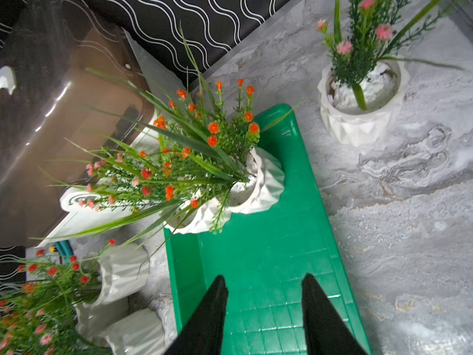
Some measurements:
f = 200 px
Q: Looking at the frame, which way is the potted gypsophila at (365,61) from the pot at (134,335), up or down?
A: Up.
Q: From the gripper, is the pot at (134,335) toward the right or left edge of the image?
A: Left.
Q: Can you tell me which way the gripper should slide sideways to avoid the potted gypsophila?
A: Left.
